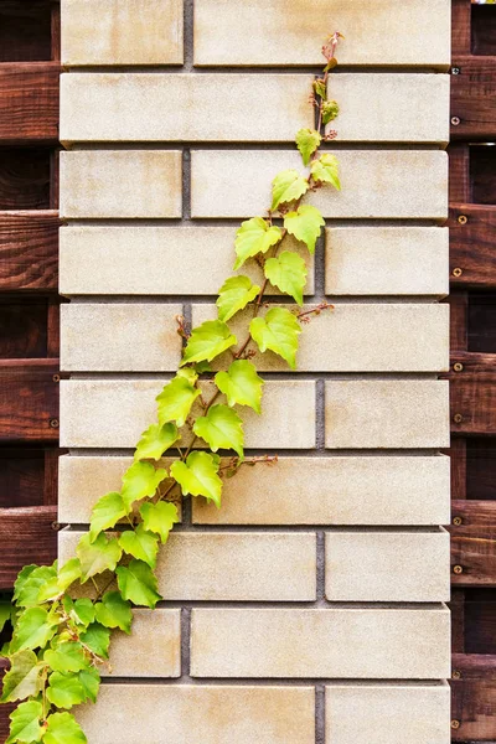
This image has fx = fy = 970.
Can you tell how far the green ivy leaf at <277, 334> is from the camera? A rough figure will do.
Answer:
0.96 m.
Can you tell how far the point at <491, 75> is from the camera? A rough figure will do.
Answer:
1.09 m.
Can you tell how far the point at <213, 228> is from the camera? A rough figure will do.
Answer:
0.99 m.
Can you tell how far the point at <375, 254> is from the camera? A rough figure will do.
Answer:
0.99 m.
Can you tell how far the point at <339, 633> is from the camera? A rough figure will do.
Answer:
0.98 m.
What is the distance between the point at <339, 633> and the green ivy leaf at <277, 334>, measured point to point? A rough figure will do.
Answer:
0.31 m.
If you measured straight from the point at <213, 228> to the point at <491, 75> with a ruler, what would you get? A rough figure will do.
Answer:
0.37 m.
